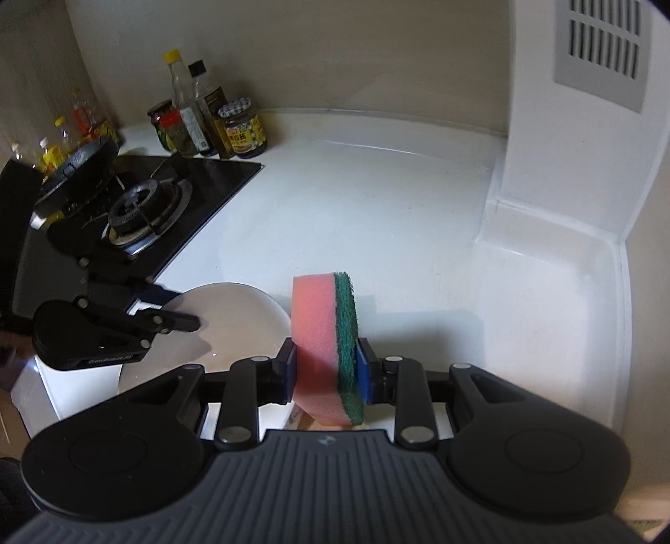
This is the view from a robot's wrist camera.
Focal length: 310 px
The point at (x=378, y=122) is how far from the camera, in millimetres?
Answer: Depth: 423 millimetres.
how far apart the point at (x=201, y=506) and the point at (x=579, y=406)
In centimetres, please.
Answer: My estimate is 27.9 centimetres.
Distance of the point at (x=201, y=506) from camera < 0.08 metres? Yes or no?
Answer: yes
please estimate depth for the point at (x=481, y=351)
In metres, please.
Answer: Somewhere near 0.240 metres.
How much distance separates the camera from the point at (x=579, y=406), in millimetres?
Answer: Somewhere near 181 millimetres.
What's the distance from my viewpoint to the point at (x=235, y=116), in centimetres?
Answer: It's about 45.4 centimetres away.
